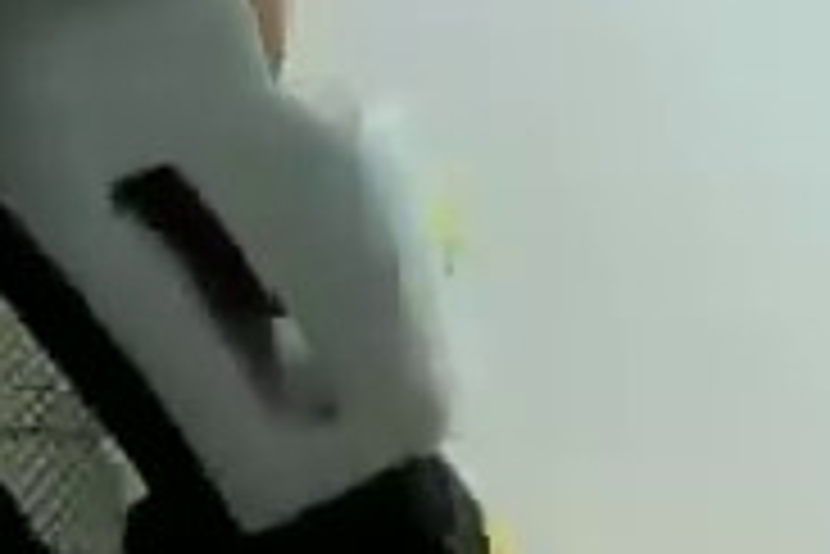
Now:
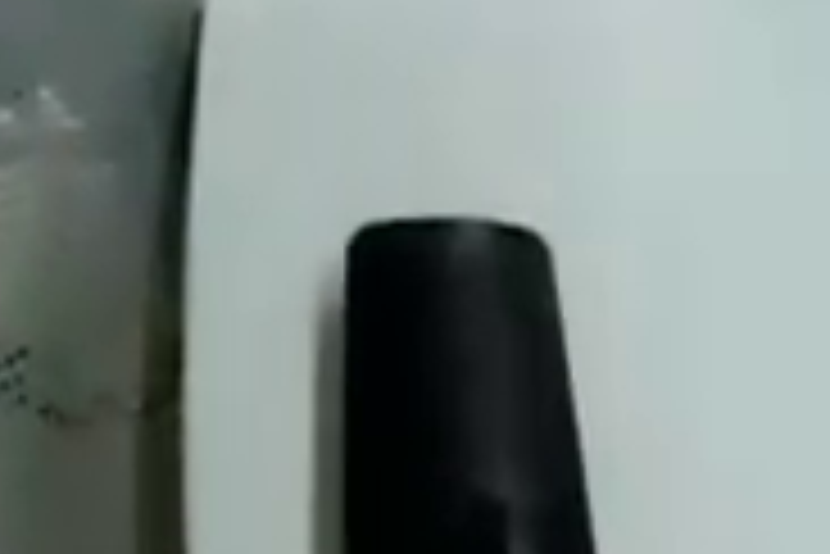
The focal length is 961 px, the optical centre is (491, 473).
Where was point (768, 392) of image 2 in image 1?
[759, 430]
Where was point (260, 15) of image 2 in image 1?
hidden
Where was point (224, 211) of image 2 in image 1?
hidden
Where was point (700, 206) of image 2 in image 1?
[651, 184]
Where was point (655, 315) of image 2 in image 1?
[613, 356]
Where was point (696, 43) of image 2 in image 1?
out of view
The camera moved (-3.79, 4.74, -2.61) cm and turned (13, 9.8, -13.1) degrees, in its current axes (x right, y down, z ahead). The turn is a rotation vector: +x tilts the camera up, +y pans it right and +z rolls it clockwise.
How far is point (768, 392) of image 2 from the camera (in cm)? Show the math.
In image 1: (759, 430)
Lens distortion: too large to triangulate
Depth by eye: about 17.1 cm
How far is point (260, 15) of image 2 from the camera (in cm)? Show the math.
In image 1: hidden, so can't triangulate
Depth by eye: about 22.1 cm
